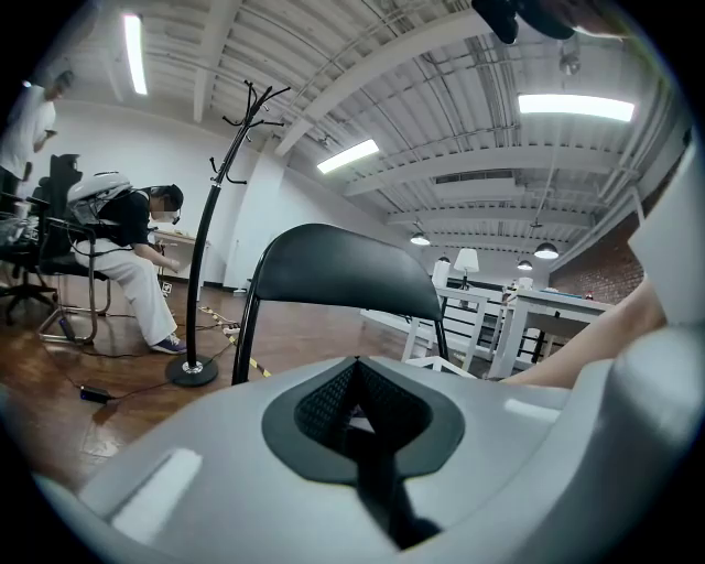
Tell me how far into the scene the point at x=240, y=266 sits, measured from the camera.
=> Approx. 2.51 meters
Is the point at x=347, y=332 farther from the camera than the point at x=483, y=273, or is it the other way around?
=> The point at x=483, y=273
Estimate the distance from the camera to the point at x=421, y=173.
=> Approx. 2.49 meters
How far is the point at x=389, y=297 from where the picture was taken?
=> Approx. 0.36 meters
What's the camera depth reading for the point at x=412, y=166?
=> Approx. 2.58 meters
